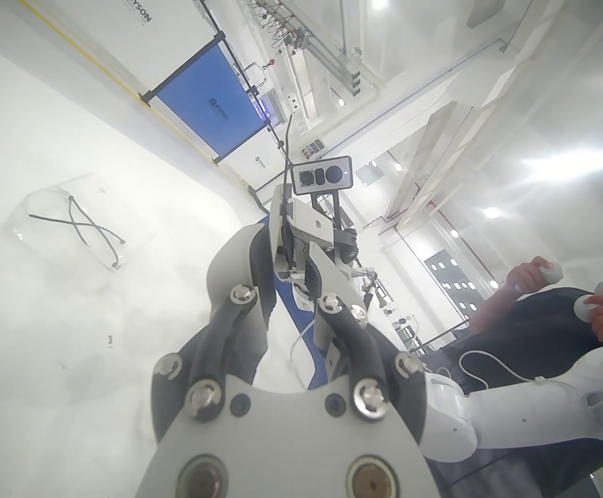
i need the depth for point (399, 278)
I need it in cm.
675 centimeters or so.
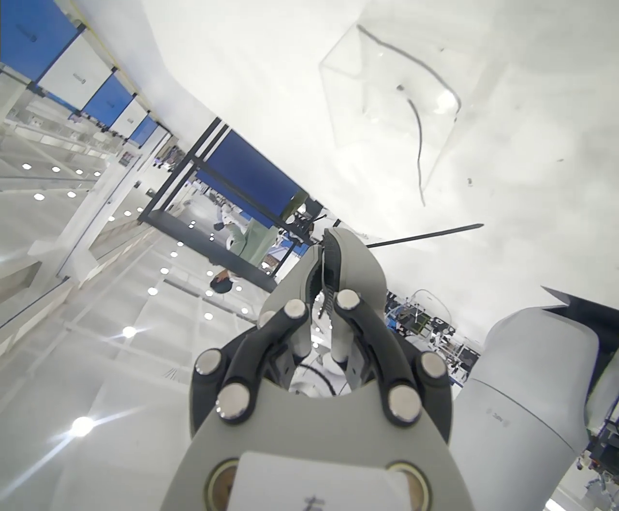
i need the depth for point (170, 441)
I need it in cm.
321 centimeters or so.
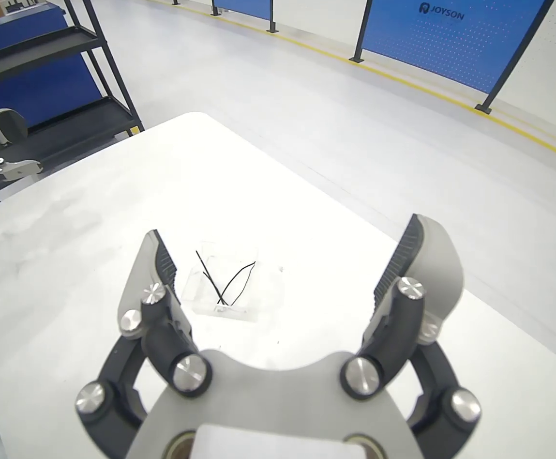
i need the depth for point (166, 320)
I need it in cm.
8 centimeters or so.
